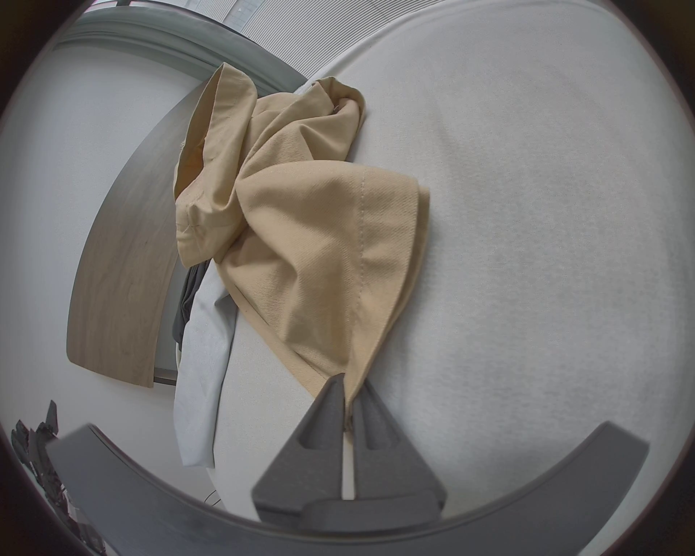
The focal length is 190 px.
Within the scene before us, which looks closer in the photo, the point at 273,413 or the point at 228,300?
the point at 273,413

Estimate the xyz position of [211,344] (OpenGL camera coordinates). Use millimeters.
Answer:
(-161, -77, -186)

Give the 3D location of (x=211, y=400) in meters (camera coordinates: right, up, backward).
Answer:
(-0.157, -0.140, -0.164)

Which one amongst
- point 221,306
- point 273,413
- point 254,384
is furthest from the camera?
point 221,306

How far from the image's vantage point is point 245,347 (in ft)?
0.486

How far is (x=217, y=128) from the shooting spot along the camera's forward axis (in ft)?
0.362

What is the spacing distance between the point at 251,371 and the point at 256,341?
2.5cm

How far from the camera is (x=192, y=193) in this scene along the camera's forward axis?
10.1cm

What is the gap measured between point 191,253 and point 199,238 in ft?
0.054

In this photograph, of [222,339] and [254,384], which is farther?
[222,339]

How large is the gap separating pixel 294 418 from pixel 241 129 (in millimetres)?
194

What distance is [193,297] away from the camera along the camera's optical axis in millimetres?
241

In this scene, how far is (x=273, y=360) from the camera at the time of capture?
11.6 centimetres

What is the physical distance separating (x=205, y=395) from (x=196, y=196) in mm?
232

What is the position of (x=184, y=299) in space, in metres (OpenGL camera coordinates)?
(-0.263, -0.033, -0.244)

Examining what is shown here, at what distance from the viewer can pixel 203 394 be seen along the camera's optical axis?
0.182 metres

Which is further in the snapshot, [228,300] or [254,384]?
[228,300]

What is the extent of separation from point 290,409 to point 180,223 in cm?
14.1

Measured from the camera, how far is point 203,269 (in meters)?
0.241

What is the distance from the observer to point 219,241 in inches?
4.64

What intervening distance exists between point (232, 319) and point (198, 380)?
0.127 metres

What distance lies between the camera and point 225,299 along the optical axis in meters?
0.179

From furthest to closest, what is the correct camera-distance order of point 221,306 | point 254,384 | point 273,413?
point 221,306 > point 254,384 > point 273,413
